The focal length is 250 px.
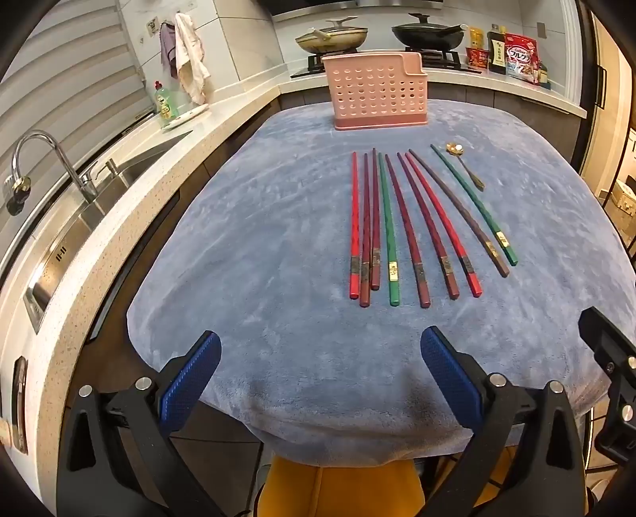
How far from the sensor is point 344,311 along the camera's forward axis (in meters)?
0.19

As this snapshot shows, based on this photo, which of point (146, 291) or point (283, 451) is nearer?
point (283, 451)

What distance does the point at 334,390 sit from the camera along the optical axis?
151 mm

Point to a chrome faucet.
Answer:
(69, 167)

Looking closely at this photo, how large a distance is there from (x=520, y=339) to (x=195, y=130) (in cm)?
71.0

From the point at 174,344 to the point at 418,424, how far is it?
0.22 meters

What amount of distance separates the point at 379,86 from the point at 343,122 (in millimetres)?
99

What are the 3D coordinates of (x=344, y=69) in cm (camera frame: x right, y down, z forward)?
(4.4, -32.1, 32.4)

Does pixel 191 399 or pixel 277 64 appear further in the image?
pixel 277 64

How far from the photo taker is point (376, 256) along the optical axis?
0.21 m

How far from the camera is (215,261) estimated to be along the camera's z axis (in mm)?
252

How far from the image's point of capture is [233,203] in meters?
0.32

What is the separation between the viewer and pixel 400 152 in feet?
1.08

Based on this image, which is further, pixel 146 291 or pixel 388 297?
pixel 146 291

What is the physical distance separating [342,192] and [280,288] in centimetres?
14.2

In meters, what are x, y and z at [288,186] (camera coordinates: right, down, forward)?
(-0.040, -0.096, 0.317)

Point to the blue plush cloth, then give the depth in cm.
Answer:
(258, 247), 25.2 cm

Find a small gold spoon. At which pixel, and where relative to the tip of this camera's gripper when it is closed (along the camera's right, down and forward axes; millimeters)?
(466,165), offset (211, -167, 155)

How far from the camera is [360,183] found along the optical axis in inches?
11.53

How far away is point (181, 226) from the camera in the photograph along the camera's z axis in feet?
1.04

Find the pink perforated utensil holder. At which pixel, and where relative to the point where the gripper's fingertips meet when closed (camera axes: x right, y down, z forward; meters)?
(376, 94), offset (0.102, -0.325, 0.223)
